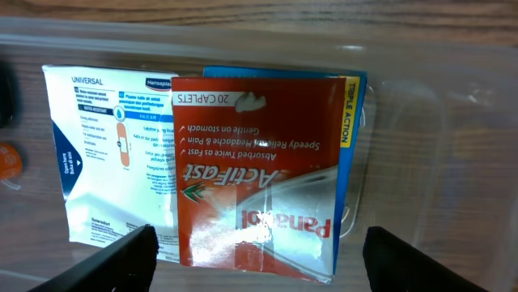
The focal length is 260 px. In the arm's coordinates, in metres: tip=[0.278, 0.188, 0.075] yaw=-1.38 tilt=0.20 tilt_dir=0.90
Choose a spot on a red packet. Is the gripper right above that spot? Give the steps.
Red packet: at (227, 134)
Where the gripper would land: (264, 203)
Gap right in the image ≈ -0.017 m
Gap up in the image ≈ 0.033 m
Image right, in the arm's axes = (cos(yaw), sin(yaw)) = (cos(-1.38), sin(-1.38)) = (0.190, -0.982)
Image up, in the arm's axes = (-sin(yaw), cos(yaw)) = (0.982, 0.190)
Move = gap right × image right + gap up × image up = -0.017 × (0.190, -0.982) + 0.033 × (0.982, 0.190) = (0.029, 0.023) m
Target = tip + move = (0.278, 0.188) + (0.029, 0.023) = (0.307, 0.211) m
Length of the move = √(0.029² + 0.023²) = 0.037 m
Lined up (within 0.02 m)? 0.037 ≥ 0.02, so no
